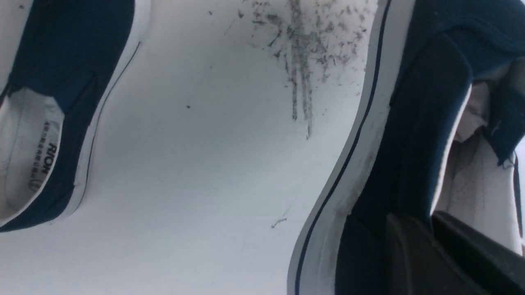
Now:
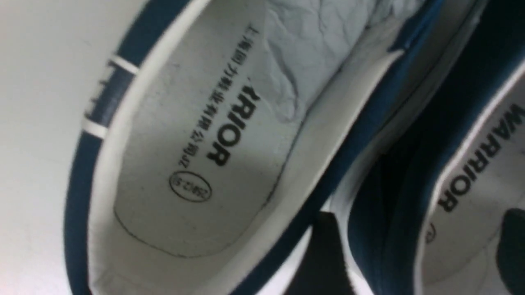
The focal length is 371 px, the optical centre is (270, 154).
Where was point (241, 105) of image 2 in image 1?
[51, 147]
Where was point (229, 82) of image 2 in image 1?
[45, 139]
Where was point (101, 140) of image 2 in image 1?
out of view
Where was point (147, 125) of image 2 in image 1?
[15, 163]
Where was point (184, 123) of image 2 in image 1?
[29, 159]
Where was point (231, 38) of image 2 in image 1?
[42, 122]
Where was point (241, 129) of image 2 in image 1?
[53, 158]
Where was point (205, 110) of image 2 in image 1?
[37, 153]
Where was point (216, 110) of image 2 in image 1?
[41, 152]
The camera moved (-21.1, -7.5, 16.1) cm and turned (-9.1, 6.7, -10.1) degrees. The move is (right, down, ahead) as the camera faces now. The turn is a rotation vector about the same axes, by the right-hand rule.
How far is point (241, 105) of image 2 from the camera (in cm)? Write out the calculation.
Match in image 1: (51, 147)
Lens distortion: small
With the camera's turn undone = (51, 147) rotated by (9.1, -6.7, 10.1) degrees = (-8, 38)
Disparity in x = -8 - 241 = -249 px
Pixels from centre = -8 - 270 = -278 px
Depth = (focal length * move right - pixels from centre * move ahead) / disparity = (371 * (-21.1) - (-278) * 16.1) / (-249) = (-7828.1 - (-4475.8)) / (-249) = -3352.3 / (-249) = 13.5 cm
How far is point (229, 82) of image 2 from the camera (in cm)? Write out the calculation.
Match in image 1: (45, 139)
Lens distortion: small
With the camera's turn undone = (45, 139) rotated by (9.1, -6.7, 10.1) degrees = (-14, 27)
Disparity in x = -14 - 229 = -243 px
Pixels from centre = -14 - 270 = -284 px
Depth = (focal length * move right - pixels from centre * move ahead) / disparity = (371 * (-21.1) - (-284) * 16.1) / (-243) = (-7828.1 - (-4572.4)) / (-243) = -3255.7 / (-243) = 13.4 cm
